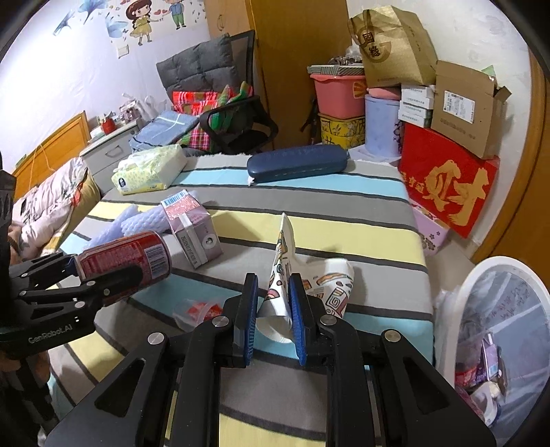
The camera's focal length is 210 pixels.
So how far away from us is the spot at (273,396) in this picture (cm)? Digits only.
10.8

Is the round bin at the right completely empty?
No, there are items inside.

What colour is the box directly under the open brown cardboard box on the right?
Red

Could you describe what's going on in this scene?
A black gripper is holding a can over a bed or mat with grey, yellow and blue stripes, where another can, crumpled white material and a dark blue case are lying. Behind it are a black chair with cushions and a stack of boxes and tubs, and a translucent bin with some items inside stands at the right. It looks like an ordinary, lived-in room being tidied up.

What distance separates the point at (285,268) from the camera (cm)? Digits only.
13.4

